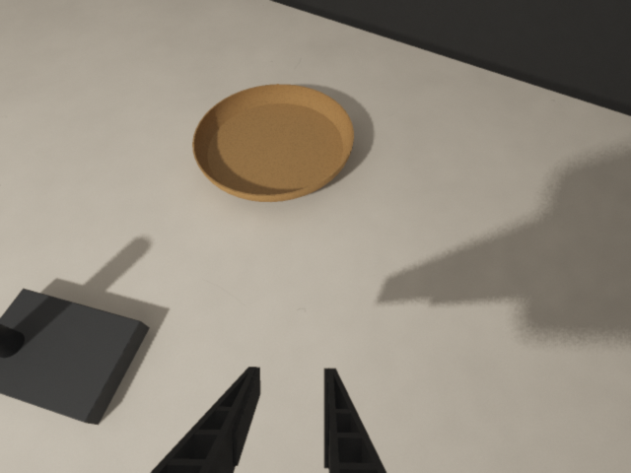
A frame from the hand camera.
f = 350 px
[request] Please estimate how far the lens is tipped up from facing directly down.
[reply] 32°
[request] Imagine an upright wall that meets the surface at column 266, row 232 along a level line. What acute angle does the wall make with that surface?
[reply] 90°
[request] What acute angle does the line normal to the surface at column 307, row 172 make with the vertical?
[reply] 0°
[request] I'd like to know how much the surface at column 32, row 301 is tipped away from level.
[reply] 0°
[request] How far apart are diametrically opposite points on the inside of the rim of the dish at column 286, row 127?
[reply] 0.11 metres
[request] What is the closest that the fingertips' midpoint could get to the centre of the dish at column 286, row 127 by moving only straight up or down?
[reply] 0.16 metres
